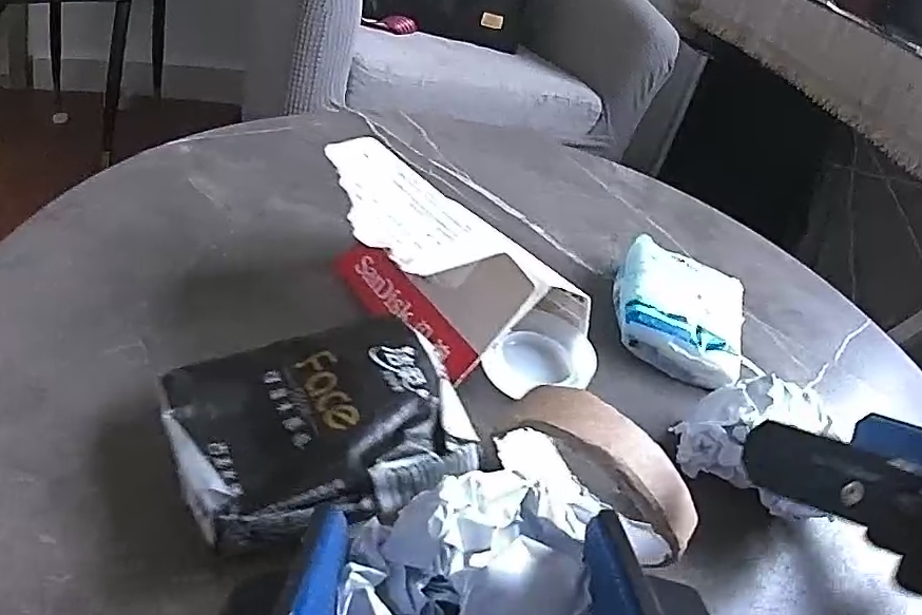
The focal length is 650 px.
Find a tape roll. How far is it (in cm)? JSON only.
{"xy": [595, 439], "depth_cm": 15.9}
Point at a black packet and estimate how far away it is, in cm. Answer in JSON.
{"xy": [354, 419], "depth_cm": 15.3}
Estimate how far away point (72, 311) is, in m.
0.19
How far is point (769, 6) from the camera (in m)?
1.13
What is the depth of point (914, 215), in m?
1.19
